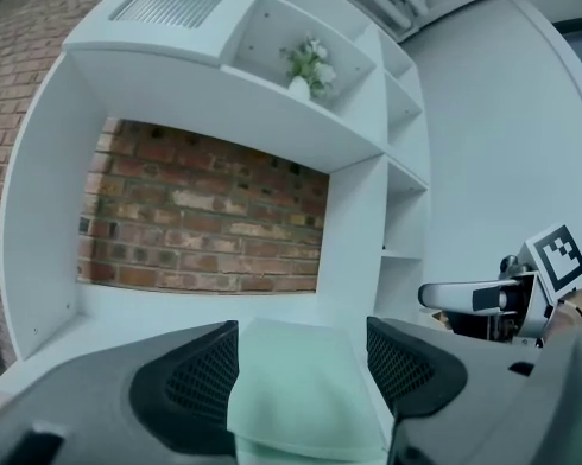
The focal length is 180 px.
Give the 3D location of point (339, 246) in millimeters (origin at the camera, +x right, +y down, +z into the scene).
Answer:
(141, 40, 515)

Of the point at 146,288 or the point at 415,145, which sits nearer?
the point at 146,288

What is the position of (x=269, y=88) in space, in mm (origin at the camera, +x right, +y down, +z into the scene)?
(-40, -245, 257)

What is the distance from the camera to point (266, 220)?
58.3 centimetres

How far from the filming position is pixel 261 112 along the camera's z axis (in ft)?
1.063

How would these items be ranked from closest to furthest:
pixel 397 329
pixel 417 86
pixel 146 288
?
pixel 397 329
pixel 146 288
pixel 417 86

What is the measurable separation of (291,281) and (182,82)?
621 mm

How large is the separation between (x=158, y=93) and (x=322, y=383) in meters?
0.596

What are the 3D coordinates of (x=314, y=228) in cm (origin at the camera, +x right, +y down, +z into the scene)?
(8.7, -1.6, 66.7)

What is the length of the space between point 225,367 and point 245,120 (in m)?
0.429

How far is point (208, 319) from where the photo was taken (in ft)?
1.414

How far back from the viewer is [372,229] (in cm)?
41.7

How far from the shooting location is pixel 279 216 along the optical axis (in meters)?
0.603

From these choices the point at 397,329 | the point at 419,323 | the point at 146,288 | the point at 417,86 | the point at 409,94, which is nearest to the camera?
the point at 397,329

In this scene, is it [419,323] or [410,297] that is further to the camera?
[410,297]

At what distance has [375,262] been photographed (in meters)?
0.395

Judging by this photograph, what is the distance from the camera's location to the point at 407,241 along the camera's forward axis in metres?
0.576

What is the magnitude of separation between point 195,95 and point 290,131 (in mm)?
214

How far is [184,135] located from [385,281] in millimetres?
853

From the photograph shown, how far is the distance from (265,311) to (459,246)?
0.864 m

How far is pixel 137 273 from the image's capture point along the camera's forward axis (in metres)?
0.414

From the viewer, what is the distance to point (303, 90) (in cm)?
42.2
